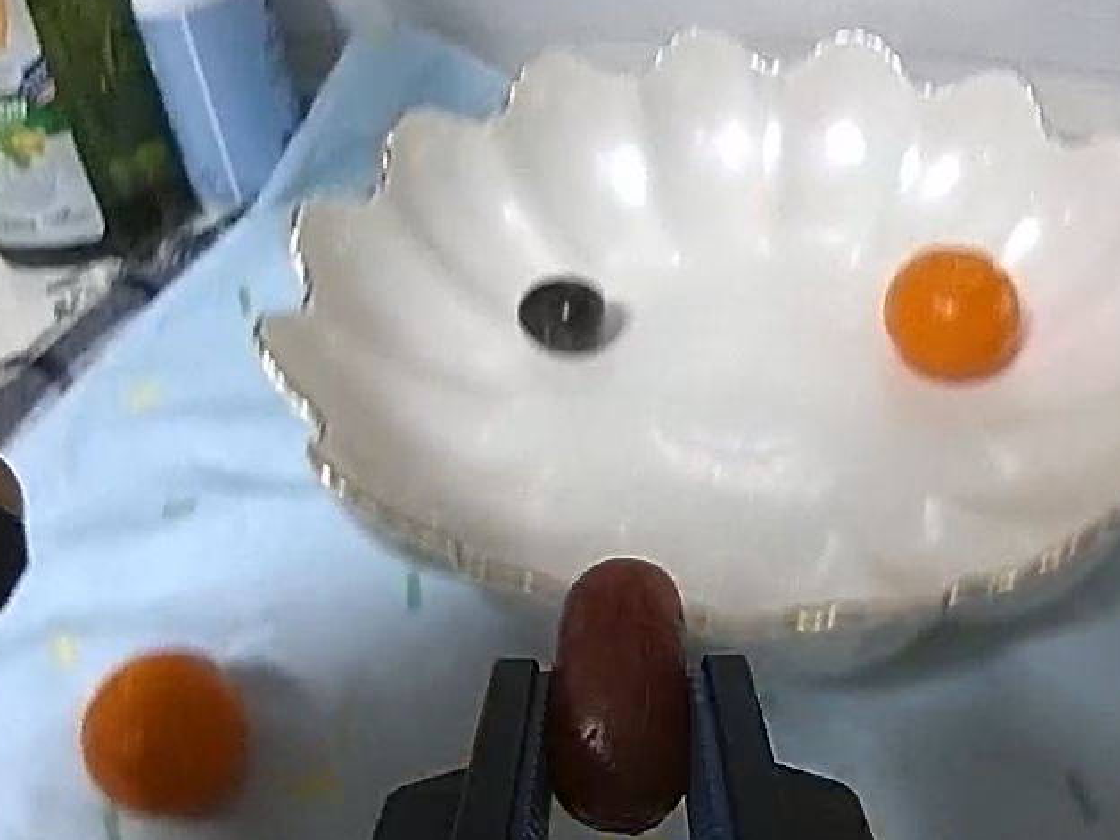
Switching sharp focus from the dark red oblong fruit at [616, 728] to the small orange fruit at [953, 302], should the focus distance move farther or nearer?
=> farther
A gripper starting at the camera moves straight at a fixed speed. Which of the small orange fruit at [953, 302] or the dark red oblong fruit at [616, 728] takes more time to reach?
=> the small orange fruit
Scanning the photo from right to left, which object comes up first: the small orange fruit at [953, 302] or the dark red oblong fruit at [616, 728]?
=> the small orange fruit
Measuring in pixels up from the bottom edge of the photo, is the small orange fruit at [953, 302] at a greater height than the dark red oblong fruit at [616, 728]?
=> yes
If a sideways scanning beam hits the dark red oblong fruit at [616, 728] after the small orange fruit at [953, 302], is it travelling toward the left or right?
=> left
